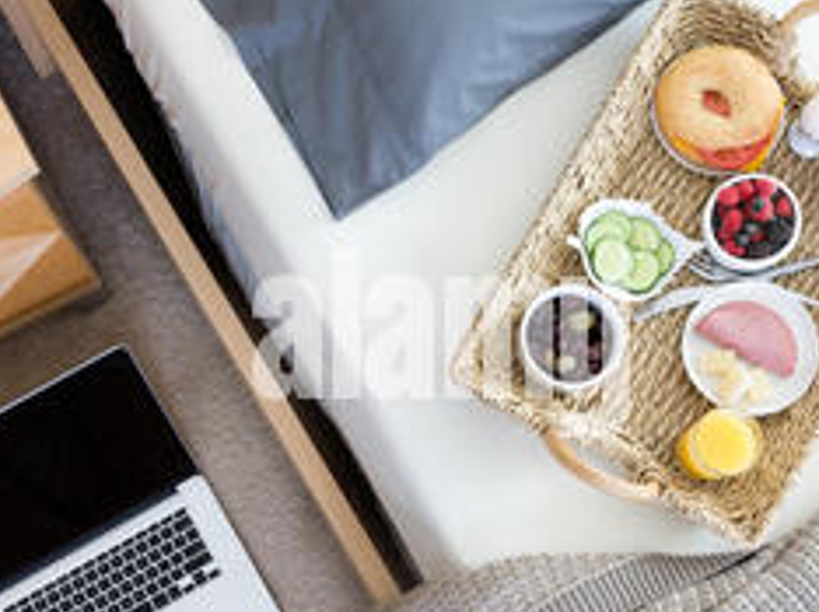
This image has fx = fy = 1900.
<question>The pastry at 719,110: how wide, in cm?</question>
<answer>Roughly 12.8 centimeters.</answer>
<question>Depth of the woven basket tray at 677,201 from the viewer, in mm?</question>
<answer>The woven basket tray at 677,201 sits about 2013 millimeters away.</answer>
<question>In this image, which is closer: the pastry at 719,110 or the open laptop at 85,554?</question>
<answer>The pastry, I think.</answer>
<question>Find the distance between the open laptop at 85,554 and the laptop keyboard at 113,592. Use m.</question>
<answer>Estimated: 0.057 meters.</answer>
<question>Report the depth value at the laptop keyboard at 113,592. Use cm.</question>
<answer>It's about 229.1 centimeters away.</answer>
